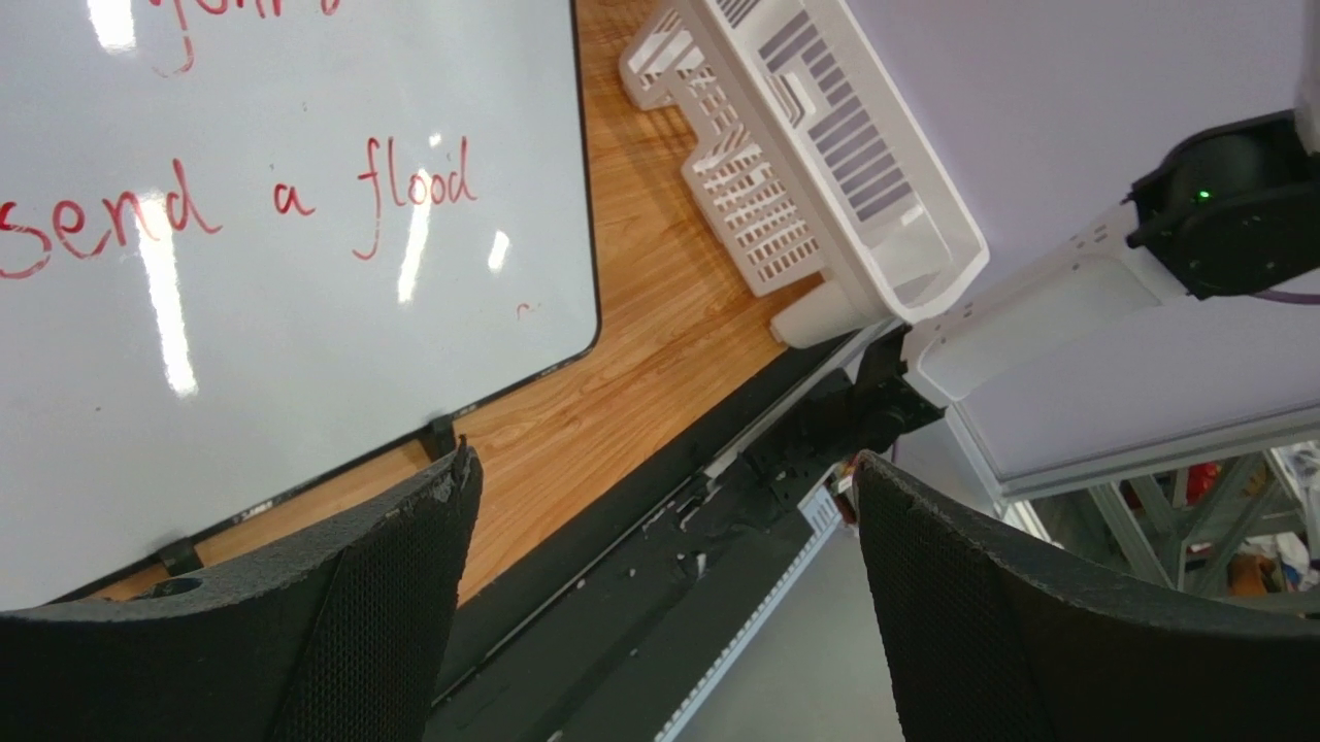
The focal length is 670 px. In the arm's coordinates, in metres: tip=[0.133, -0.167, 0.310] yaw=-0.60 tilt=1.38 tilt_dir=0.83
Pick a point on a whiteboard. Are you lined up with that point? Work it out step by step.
Whiteboard: pixel (309, 300)
Going straight down, the gripper lands at: (336, 604)
Offset right in the picture ~ -0.060 m
Offset up in the picture ~ 0.132 m
Picture right, in the arm's axes = (cos(yaw), sin(yaw)) = (cos(-0.60), sin(-0.60)) = (0.825, -0.565)
Picture up, in the arm's axes = (-sin(yaw), cos(yaw)) = (0.565, 0.825)
Move = offset right * picture right + offset up * picture up = -0.060 * (0.825, -0.565) + 0.132 * (0.565, 0.825) = (0.025, 0.143) m
Target = tip + move = (0.133, -0.167) + (0.025, 0.143) = (0.158, -0.024) m
Length of the move = sqrt(0.025**2 + 0.143**2) = 0.145 m
Lined up (within 0.02 m)? 0.145 >= 0.02, so no
